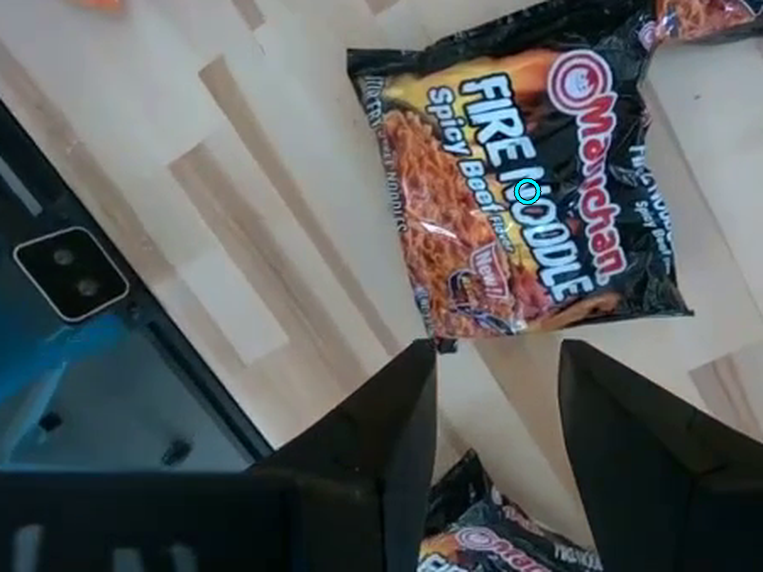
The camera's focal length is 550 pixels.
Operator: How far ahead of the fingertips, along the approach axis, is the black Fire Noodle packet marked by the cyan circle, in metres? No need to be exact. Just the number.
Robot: 0.12
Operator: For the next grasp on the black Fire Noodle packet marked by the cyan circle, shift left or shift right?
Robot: right
